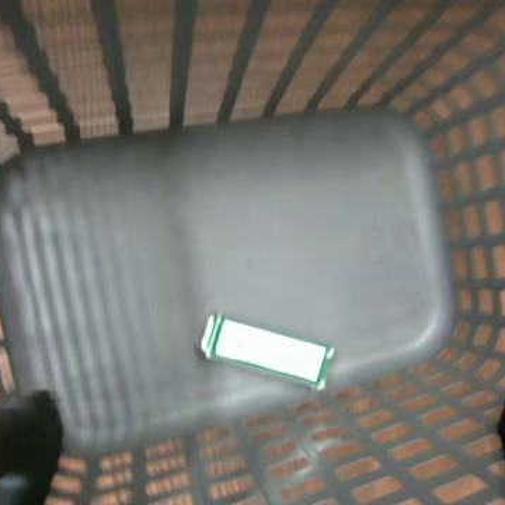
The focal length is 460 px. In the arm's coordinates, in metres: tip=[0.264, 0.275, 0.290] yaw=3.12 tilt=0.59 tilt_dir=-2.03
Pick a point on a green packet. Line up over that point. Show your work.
Green packet: pixel (243, 344)
Spot straight below the gripper: (187, 318)
Gap right in the picture ~ 0.043 m
Gap up in the picture ~ -0.020 m
Picture right, in the arm's axes = (cos(yaw), sin(yaw)) = (cos(3.12), sin(3.12)) = (-1.000, 0.022)
Picture up, in the arm's axes = (-sin(yaw), cos(yaw)) = (-0.022, -1.000)
Move = gap right * picture right + gap up * picture up = 0.043 * (-1.000, 0.022) + (-0.020) * (-0.022, -1.000) = (-0.043, 0.021) m
Goal = tip + move = (0.264, 0.275) + (-0.043, 0.021) = (0.221, 0.296) m
Distance to move = sqrt((-0.043)**2 + 0.021**2) = 0.048 m
Lined up before moving (within 0.02 m)? 0.048 >= 0.02, so no
